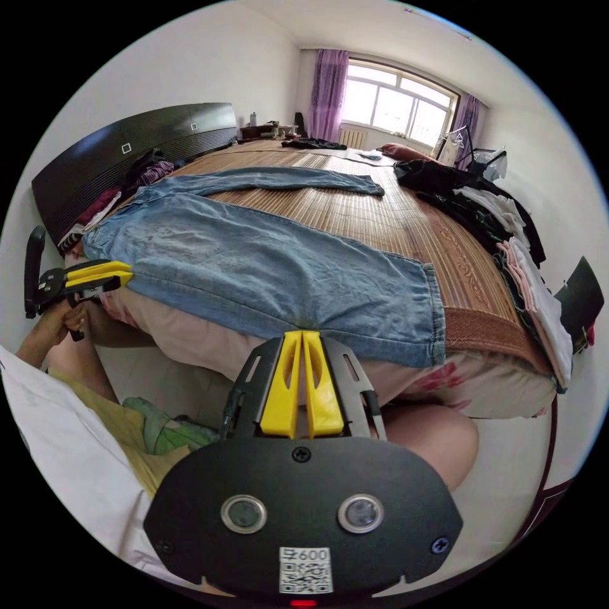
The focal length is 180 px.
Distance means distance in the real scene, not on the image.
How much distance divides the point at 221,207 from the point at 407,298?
48.2 cm

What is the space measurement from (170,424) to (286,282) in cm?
43.7

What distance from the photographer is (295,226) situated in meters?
0.36

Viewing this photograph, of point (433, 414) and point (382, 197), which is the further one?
point (382, 197)

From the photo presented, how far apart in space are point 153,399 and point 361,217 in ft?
4.01

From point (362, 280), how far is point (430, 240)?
10.16 inches

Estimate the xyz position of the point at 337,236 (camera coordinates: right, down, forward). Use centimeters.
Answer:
(7.4, -15.6, 34.2)

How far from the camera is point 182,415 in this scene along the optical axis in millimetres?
681

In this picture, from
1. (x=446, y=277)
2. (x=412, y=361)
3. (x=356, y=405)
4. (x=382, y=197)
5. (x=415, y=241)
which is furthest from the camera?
(x=382, y=197)

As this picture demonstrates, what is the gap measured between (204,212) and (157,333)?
0.32m

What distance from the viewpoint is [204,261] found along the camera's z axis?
293mm

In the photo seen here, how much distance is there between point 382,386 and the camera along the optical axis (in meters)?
0.24

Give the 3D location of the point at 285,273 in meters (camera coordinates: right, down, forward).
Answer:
(-0.025, -0.063, 0.281)

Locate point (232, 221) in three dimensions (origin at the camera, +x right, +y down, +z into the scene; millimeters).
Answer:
(-157, -209, 364)

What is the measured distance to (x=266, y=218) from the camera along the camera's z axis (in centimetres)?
37.9

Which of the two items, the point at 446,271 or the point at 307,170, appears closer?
the point at 446,271

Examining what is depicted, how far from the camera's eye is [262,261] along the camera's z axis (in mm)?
296

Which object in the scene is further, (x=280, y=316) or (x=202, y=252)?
(x=202, y=252)

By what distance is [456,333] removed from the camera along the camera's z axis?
21.2 cm

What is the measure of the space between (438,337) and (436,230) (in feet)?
1.15

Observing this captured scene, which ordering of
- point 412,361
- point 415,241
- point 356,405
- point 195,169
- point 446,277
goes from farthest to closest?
1. point 195,169
2. point 415,241
3. point 446,277
4. point 412,361
5. point 356,405

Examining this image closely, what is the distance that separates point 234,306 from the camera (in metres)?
0.25

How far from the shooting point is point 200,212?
0.39 metres
